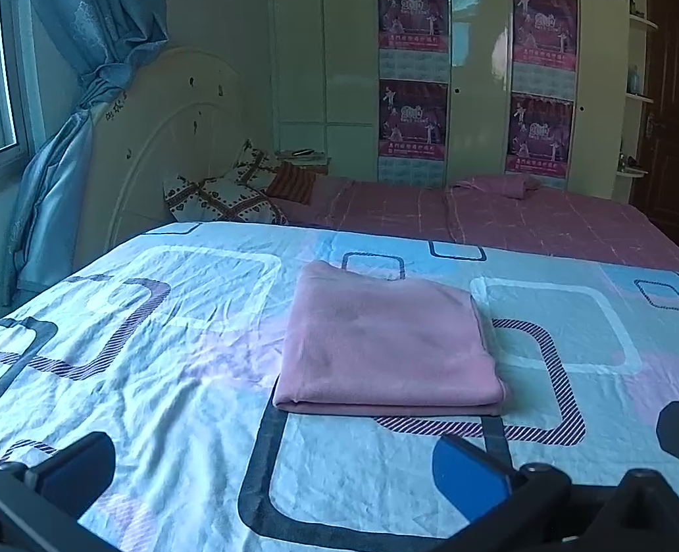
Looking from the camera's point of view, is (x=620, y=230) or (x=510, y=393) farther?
(x=620, y=230)

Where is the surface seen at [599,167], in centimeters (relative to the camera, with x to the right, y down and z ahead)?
(158.0, -67.6, 261.3)

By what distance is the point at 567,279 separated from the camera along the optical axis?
2.725 ft

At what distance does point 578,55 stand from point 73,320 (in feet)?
9.20

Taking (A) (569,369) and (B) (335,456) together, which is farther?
(A) (569,369)

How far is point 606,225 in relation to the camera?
1807 mm

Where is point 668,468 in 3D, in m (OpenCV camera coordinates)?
(0.355, 0.186, 0.400)

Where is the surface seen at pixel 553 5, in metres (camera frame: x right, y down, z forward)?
(1.229, -1.516, 2.248)

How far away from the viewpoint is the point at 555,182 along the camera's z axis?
268.6 cm

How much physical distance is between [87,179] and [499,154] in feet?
7.52

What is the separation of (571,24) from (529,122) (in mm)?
663

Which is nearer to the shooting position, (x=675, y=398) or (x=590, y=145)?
(x=675, y=398)

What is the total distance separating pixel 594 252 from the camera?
153.9cm

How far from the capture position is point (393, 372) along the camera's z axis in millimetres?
496

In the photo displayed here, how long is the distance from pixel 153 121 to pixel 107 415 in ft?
3.61

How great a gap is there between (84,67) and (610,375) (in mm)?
1263

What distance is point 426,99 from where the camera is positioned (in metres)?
2.60

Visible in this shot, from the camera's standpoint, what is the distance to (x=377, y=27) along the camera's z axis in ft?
8.07

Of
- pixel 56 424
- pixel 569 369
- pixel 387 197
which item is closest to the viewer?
pixel 56 424

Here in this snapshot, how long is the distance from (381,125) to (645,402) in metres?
2.41

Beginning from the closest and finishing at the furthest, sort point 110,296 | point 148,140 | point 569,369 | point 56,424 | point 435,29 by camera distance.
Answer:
point 56,424 → point 569,369 → point 110,296 → point 148,140 → point 435,29

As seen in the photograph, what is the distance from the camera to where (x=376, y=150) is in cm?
276.6

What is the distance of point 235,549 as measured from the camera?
33.5cm
